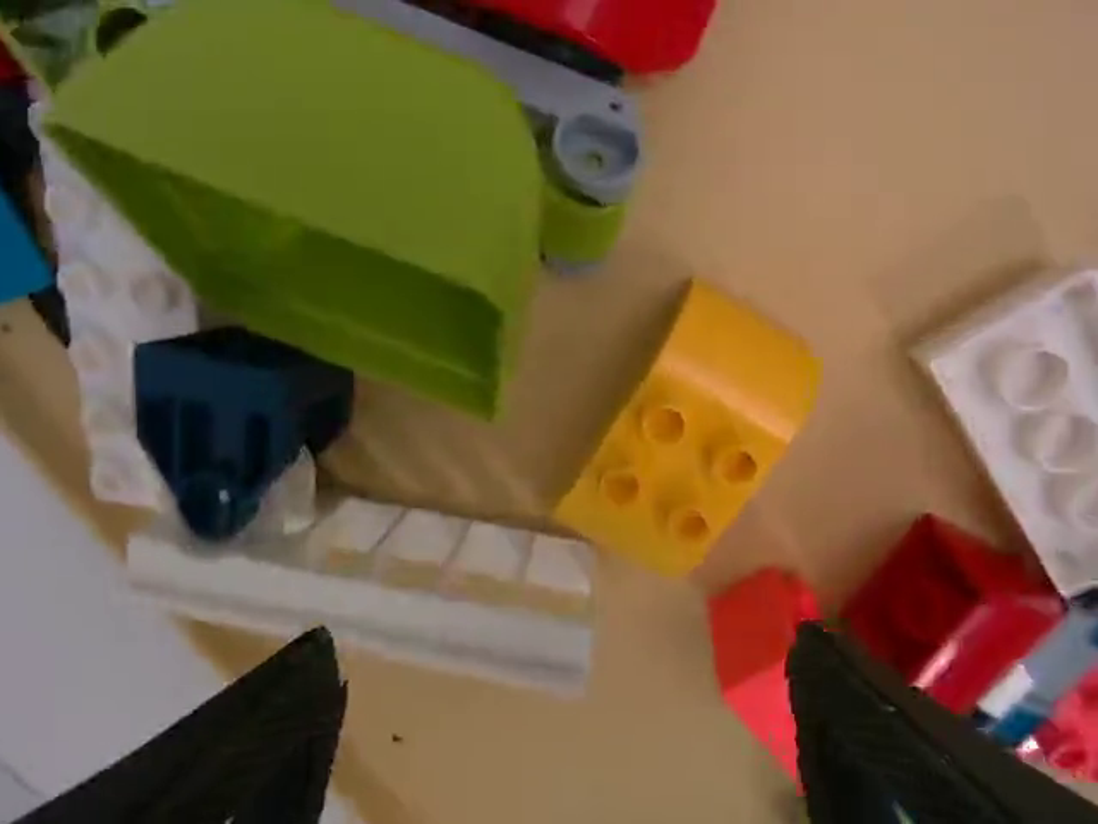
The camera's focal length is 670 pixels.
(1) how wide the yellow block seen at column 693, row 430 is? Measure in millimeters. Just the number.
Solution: 31
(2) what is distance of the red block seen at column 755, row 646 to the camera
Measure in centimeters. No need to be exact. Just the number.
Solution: 15
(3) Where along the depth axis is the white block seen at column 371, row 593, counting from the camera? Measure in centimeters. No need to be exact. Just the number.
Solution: 13
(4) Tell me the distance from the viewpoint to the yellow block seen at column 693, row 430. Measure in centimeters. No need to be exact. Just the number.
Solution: 13
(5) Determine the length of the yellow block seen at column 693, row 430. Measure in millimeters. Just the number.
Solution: 58
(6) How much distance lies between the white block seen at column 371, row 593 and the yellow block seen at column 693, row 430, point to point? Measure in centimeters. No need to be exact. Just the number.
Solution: 7
